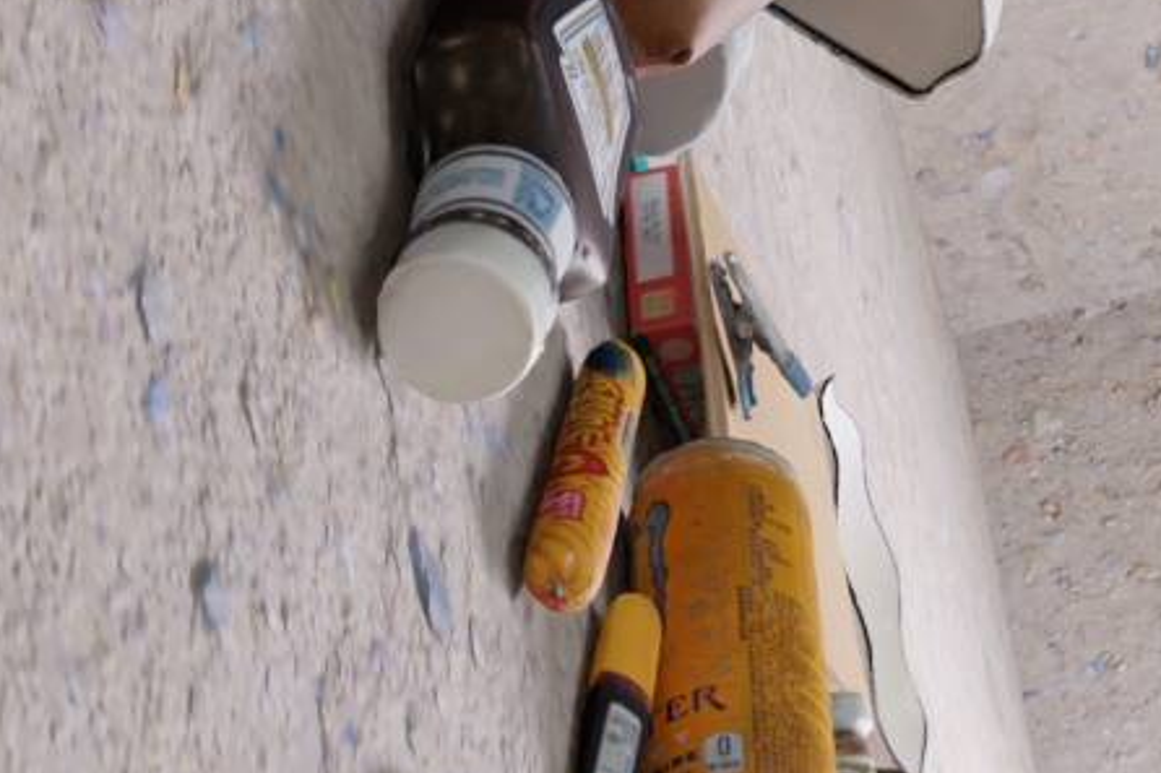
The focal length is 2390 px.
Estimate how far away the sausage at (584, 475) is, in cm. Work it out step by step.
Opposite edges: (628, 344), (551, 611)
True size ≈ 7.7 cm
Apparent size = √((628 - 551)² + (611 - 344)²) = 278 px
Distance from the camera = focal length × true size / apparent size = 2390 × 7.7 / 278 = 66.2 cm
